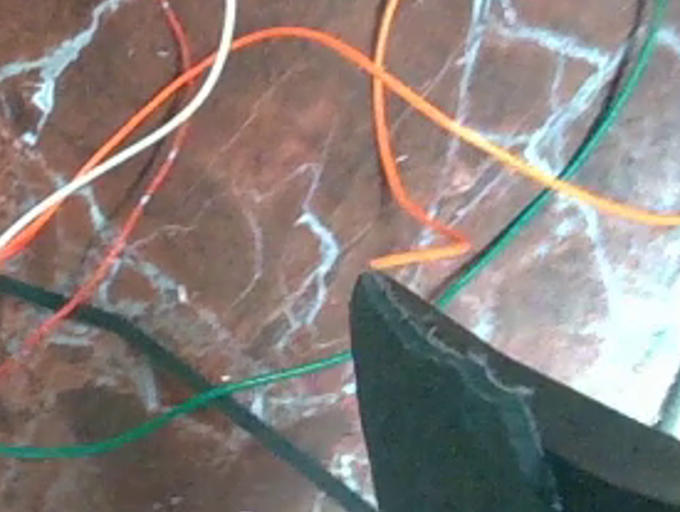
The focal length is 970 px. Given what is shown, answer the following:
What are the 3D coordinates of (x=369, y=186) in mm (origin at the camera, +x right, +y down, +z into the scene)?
(7, -18, 249)

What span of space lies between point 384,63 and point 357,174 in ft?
0.100

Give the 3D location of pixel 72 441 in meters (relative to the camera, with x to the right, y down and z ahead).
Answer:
(-0.067, 0.046, 0.238)

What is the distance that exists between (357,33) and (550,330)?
8.8cm

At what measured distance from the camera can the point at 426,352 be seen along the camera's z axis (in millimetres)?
112

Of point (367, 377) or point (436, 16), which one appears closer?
point (367, 377)

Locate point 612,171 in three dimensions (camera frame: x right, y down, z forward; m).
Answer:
(0.066, -0.021, 0.252)

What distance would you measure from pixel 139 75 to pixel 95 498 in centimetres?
10.9

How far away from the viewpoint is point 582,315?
247mm

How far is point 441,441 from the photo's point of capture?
0.351 ft

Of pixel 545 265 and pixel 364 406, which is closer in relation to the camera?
pixel 364 406

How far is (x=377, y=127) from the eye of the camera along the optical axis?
0.250 meters

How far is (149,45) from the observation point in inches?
9.94

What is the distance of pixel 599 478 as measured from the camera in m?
0.077

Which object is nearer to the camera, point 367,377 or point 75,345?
point 367,377

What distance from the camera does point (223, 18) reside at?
0.254 meters

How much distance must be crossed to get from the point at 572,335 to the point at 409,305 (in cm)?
12.4

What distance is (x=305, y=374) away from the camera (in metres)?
0.243

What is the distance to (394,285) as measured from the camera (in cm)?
14.3

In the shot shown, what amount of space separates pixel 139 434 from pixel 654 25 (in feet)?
0.541
